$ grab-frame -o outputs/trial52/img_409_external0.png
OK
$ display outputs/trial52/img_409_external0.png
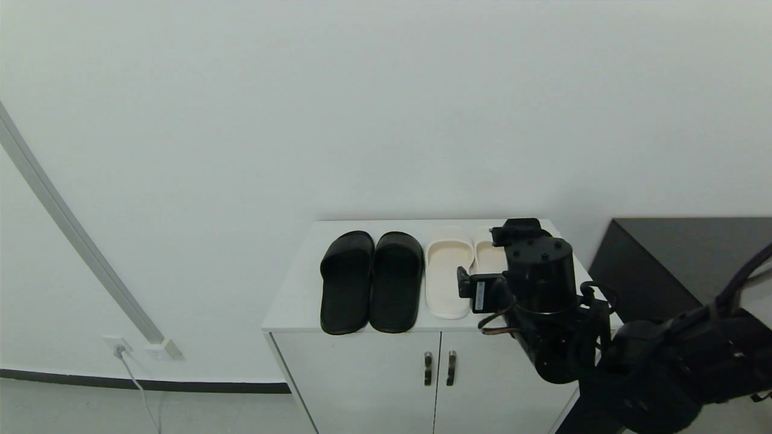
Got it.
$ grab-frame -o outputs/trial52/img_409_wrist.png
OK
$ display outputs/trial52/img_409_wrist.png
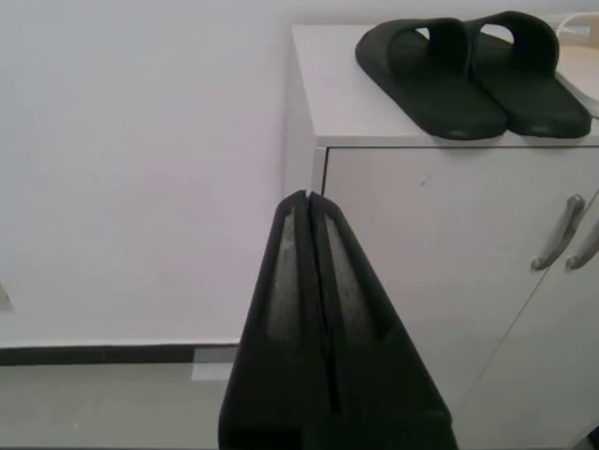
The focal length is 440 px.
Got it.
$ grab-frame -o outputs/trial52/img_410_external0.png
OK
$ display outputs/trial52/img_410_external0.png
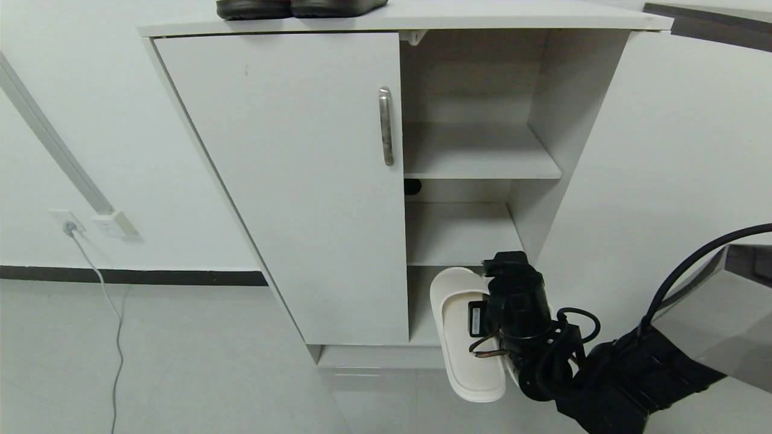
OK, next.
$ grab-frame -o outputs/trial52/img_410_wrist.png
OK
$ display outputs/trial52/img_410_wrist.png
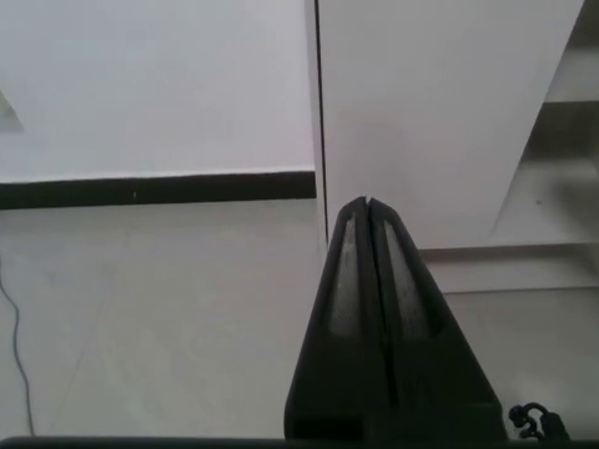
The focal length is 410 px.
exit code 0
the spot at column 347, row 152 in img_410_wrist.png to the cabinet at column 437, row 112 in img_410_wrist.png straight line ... 12.1 cm
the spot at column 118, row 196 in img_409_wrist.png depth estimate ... 74.9 cm
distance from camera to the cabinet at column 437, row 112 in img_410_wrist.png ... 48.2 cm
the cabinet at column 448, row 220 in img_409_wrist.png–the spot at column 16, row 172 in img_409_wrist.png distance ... 67.4 cm
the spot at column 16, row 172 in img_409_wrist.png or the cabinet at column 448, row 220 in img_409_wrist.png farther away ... the spot at column 16, row 172 in img_409_wrist.png
